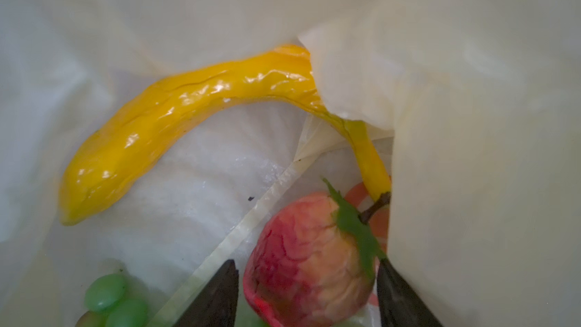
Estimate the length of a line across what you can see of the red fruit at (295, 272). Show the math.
Real span ≈ 5.2 cm
Edge pixels: (245, 297), (355, 243)
Span in the image = √((355 - 245)² + (297 - 243)²) = 123 px
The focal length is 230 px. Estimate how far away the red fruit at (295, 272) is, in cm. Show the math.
Depth = focal length × real span / span in the image = 230 × 5.2 / 123 = 9.7 cm
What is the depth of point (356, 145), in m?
0.124
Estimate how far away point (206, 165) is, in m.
0.146
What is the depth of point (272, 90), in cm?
11.8
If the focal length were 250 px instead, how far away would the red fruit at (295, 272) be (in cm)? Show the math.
Depth = focal length × real span / span in the image = 250 × 5.2 / 123 = 10.6 cm
